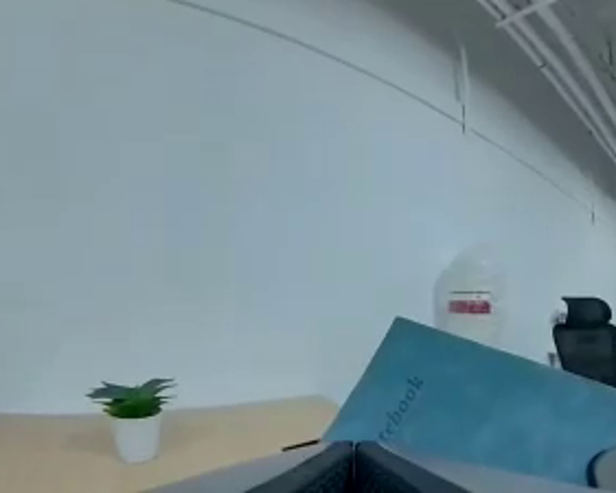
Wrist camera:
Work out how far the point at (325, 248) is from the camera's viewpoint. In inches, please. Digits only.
47.0
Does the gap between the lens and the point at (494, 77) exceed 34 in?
yes
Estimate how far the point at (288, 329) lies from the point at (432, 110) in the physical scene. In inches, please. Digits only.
52.8
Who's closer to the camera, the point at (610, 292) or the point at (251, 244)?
point at (251, 244)
